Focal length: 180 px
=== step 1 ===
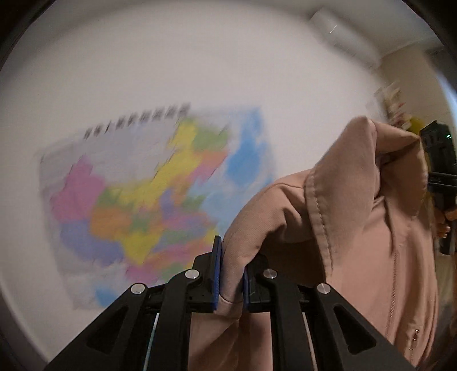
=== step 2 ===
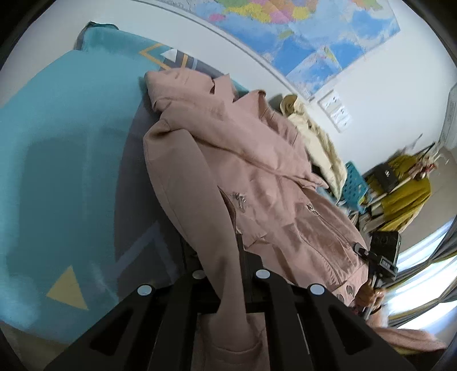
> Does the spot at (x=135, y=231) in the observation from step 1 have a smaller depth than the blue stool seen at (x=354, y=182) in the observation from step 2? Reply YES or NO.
YES
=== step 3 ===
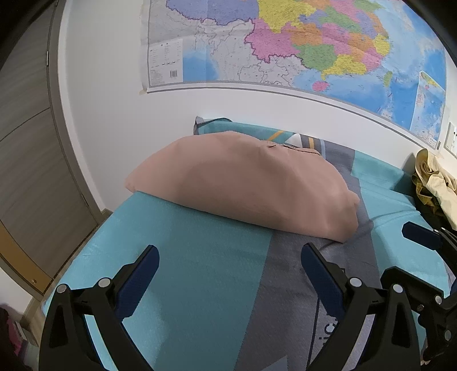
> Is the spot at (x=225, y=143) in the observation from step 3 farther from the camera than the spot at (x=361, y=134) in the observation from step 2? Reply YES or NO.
NO
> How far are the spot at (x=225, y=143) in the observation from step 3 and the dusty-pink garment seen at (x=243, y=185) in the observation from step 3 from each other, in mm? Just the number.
143
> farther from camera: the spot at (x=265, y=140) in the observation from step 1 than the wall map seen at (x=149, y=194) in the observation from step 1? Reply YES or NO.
YES
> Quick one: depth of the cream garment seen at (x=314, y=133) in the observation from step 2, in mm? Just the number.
495
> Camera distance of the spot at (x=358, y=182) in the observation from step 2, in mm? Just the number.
837
